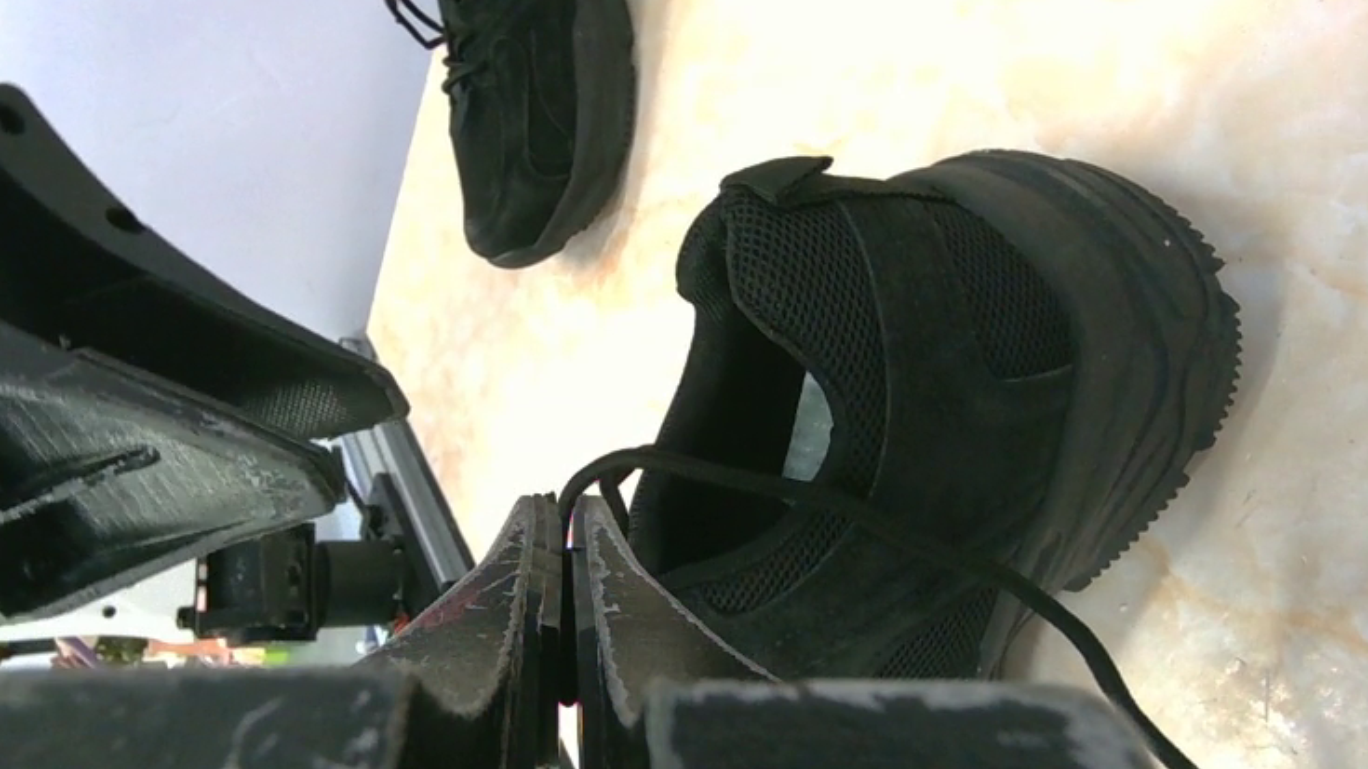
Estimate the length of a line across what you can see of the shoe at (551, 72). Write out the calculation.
Physical size ~ 9.3 cm
Endpoints: (451, 107), (631, 45)
Apparent size = sqrt((631 - 451)**2 + (107 - 45)**2) = 190 px
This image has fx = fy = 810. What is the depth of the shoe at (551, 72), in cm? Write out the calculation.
Distance = focal length * physical size / apparent size = 810 * 9.3 / 190 = 39.6 cm
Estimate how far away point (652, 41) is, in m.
0.39
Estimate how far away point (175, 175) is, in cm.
68.3
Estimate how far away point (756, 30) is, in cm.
32.5
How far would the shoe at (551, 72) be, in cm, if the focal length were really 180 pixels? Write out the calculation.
Distance = focal length * physical size / apparent size = 180 * 9.3 / 190 = 8.8 cm
